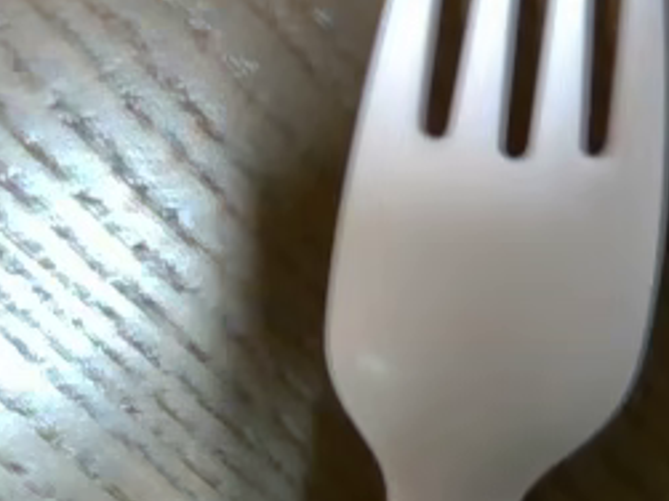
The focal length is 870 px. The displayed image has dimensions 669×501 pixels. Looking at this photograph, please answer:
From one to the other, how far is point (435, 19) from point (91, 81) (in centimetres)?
2.9

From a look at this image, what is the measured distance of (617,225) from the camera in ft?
0.234

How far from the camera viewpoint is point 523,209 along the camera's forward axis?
7.2cm

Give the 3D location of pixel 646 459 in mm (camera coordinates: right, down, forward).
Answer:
(31, 21, 83)

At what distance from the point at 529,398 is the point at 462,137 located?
0.024 meters

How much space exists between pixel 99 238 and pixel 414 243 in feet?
0.094

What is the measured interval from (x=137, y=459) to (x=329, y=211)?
0.032 m

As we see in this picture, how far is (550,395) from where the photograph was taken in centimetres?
7.5

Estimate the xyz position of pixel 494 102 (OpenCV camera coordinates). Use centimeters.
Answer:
(1.3, -1.2, 7.1)

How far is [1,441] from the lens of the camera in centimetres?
8.7

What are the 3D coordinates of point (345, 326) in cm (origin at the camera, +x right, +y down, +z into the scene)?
(0.1, 0.7, 7.7)

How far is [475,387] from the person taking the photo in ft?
0.247

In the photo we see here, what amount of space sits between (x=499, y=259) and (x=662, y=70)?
20 millimetres

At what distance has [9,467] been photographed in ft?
0.289

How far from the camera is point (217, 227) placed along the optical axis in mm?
79

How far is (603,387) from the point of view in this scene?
7.4 centimetres

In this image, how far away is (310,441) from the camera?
0.085 m

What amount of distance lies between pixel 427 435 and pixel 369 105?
0.097 ft
